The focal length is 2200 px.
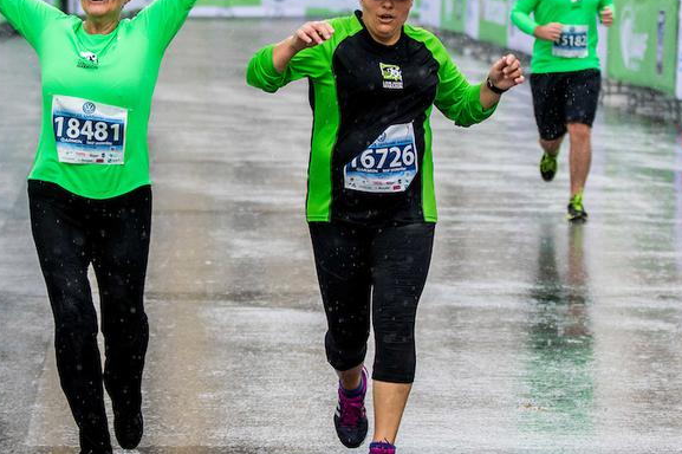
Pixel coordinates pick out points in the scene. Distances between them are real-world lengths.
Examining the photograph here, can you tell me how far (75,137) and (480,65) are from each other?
25656 mm

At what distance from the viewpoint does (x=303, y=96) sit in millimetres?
27025

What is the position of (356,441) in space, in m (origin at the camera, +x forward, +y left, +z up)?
(7.57, -0.05, -0.74)

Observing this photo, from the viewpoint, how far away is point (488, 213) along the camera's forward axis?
14701 mm

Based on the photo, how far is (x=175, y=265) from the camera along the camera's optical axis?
1223 cm

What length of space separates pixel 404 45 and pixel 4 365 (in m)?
2.79

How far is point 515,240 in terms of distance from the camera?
13.3 metres

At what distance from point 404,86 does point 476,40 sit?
29913 millimetres

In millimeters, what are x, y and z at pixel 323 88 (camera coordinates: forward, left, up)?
(7299, 59, 462)

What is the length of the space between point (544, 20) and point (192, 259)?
321 cm

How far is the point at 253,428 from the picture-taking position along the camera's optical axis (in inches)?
317

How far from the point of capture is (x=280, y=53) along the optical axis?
23.3 feet

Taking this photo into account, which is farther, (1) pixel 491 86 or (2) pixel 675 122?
(2) pixel 675 122

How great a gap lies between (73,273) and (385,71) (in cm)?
122

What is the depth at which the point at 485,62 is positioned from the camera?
33566 millimetres

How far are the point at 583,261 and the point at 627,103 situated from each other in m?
13.1

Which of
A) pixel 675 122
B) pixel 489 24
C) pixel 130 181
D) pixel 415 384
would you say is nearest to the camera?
pixel 130 181

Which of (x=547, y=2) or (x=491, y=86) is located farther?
(x=547, y=2)

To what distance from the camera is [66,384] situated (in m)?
7.23

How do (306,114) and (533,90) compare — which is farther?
(306,114)

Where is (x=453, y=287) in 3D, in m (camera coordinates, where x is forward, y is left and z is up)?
(11.52, -0.59, -0.32)

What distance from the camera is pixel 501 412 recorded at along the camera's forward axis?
27.5 feet

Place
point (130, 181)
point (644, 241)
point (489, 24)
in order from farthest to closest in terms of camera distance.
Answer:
point (489, 24)
point (644, 241)
point (130, 181)
